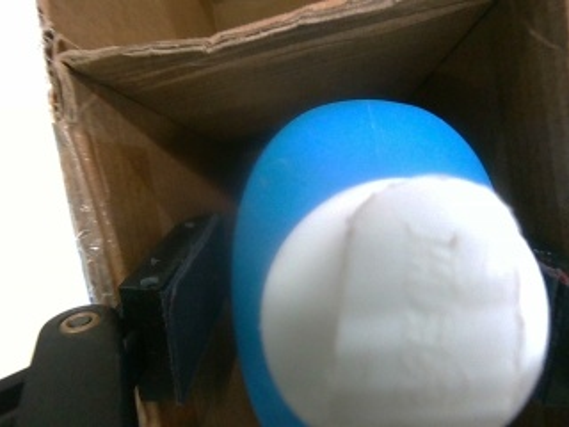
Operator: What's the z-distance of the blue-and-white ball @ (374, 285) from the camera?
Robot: The estimated depth of the blue-and-white ball @ (374, 285) from the camera is 6.0 cm.
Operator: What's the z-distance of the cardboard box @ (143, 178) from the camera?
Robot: The estimated depth of the cardboard box @ (143, 178) from the camera is 9.9 cm.
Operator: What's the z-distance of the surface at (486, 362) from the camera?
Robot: The estimated depth of the surface at (486, 362) from the camera is 5.9 cm.
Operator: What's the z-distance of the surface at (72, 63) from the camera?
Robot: The estimated depth of the surface at (72, 63) from the camera is 7.3 cm.
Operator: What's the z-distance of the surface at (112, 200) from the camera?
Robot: The estimated depth of the surface at (112, 200) from the camera is 8.4 cm.
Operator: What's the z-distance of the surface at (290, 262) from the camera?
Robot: The estimated depth of the surface at (290, 262) from the camera is 6.5 cm.
